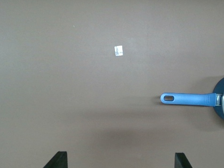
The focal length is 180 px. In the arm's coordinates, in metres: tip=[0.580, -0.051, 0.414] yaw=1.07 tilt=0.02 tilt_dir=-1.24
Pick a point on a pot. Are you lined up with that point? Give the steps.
Pot: pixel (222, 90)
Where the gripper would land: (132, 93)
Error right in the picture ≈ 0.260 m
Error up in the picture ≈ 0.012 m
Picture right, in the arm's axes = (cos(yaw), sin(yaw)) = (cos(1.07), sin(1.07)) = (0.480, 0.877)
Picture up, in the arm's axes = (-sin(yaw), cos(yaw)) = (-0.877, 0.480)
Move = error right × picture right + error up × picture up = 0.260 × (0.480, 0.877) + 0.012 × (-0.877, 0.480) = (0.114, 0.234) m
Target = tip + move = (0.580, -0.051) + (0.114, 0.234) = (0.694, 0.183) m
Length of the move = √(0.114² + 0.234²) = 0.260 m
Lined up (within 0.02 m)? 0.260 ≥ 0.02, so no
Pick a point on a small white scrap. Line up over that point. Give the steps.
Small white scrap: pixel (119, 51)
Where the gripper would land: (132, 93)
Error right in the picture ≈ -0.038 m
Error up in the picture ≈ 0.132 m
Picture right, in the arm's axes = (cos(yaw), sin(yaw)) = (cos(1.07), sin(1.07)) = (0.480, 0.877)
Picture up, in the arm's axes = (-sin(yaw), cos(yaw)) = (-0.877, 0.480)
Move = error right × picture right + error up × picture up = -0.038 × (0.480, 0.877) + 0.132 × (-0.877, 0.480) = (-0.134, 0.030) m
Target = tip + move = (0.580, -0.051) + (-0.134, 0.030) = (0.446, -0.021) m
Length of the move = √((-0.134)² + 0.030²) = 0.137 m
Lined up already (within 0.02 m)? 0.137 ≥ 0.02, so no
